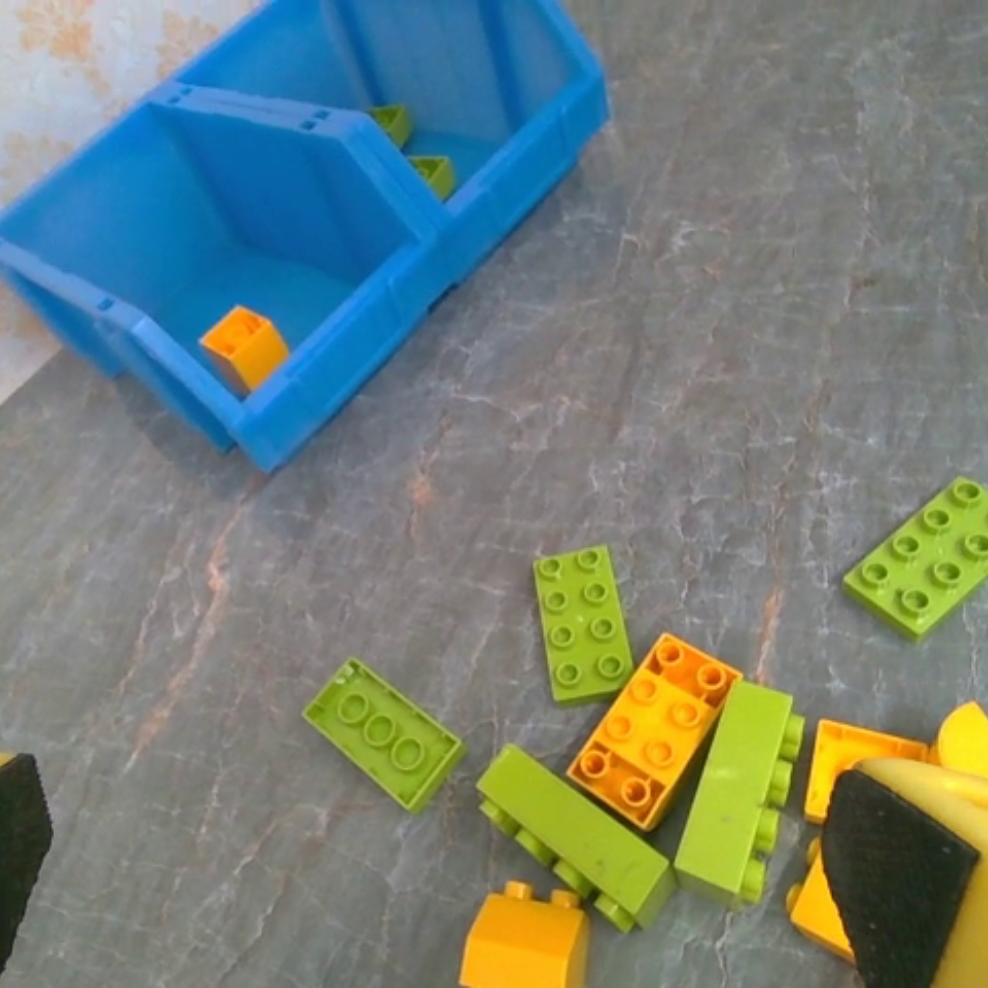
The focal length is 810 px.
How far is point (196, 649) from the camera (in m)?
0.39
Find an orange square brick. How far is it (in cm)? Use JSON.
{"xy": [245, 348], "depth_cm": 43.6}
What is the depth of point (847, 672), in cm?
28.7
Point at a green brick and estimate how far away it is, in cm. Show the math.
Position in the image: (945, 550)
Opposite edges: (910, 519), (973, 588)
Size in pixels = √((973 - 910)² + (588 - 519)²) = 93 px
True size ≈ 3.2 cm
Distance from the camera = focal length · true size / size in pixels = 810 · 3.2 / 93 = 27.9 cm
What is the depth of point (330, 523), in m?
0.41
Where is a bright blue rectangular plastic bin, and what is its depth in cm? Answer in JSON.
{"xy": [245, 186], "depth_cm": 50.8}
